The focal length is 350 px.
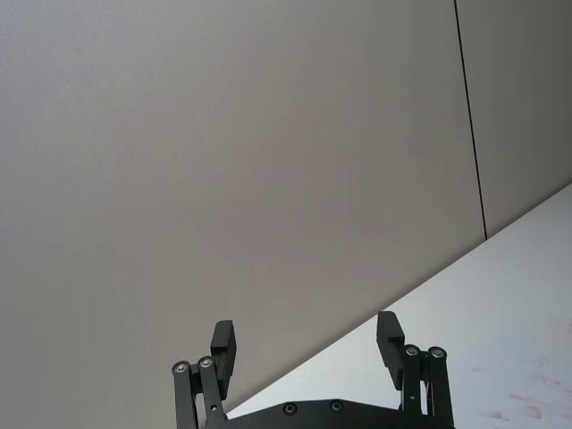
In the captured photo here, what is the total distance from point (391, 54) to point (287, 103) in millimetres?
174

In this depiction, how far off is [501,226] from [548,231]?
124 mm

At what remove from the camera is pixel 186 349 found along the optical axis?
1.262 ft

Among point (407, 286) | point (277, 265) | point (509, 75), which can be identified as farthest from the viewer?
point (509, 75)

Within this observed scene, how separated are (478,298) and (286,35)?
1.246 ft

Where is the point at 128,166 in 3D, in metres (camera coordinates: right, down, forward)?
(-0.149, -0.047, 0.334)

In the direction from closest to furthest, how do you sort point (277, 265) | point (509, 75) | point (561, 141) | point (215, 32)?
1. point (215, 32)
2. point (277, 265)
3. point (509, 75)
4. point (561, 141)

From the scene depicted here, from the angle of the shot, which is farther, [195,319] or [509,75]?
[509,75]

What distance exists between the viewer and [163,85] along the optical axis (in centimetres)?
33.9

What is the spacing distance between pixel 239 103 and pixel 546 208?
52.7 centimetres

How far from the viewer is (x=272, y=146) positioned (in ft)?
1.31

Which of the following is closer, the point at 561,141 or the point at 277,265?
the point at 277,265

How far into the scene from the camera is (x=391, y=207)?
19.54 inches

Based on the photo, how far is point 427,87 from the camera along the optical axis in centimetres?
50.0

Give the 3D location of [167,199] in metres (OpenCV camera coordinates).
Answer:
(-0.119, -0.016, 0.354)

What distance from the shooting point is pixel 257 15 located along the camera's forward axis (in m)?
0.38

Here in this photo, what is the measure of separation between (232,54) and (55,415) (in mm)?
400

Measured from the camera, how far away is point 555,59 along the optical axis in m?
0.64

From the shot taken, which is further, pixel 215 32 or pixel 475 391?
pixel 215 32

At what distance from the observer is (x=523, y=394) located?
1.011 feet

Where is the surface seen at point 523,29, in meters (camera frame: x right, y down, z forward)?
(0.400, -0.313, 0.585)

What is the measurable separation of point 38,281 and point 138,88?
7.81 inches

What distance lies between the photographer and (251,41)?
375 millimetres
